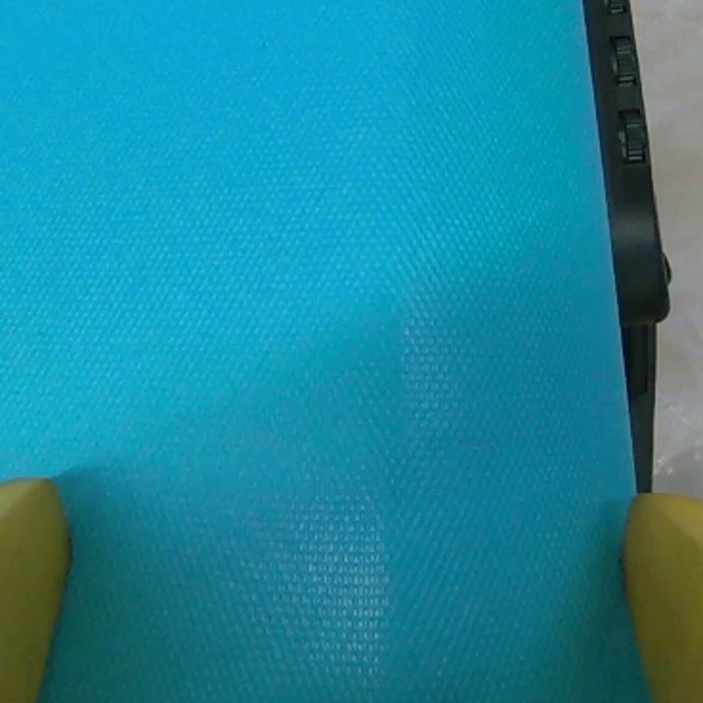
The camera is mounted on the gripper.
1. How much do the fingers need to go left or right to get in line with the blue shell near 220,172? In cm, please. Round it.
2 centimeters to the left or so.
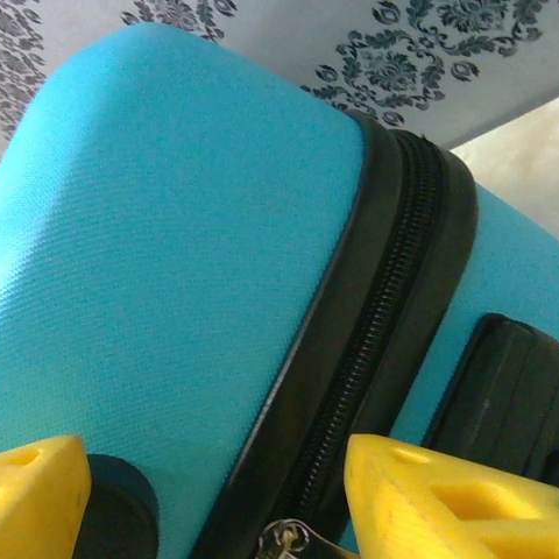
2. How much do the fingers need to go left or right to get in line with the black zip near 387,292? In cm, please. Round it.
4 centimeters to the right or so.
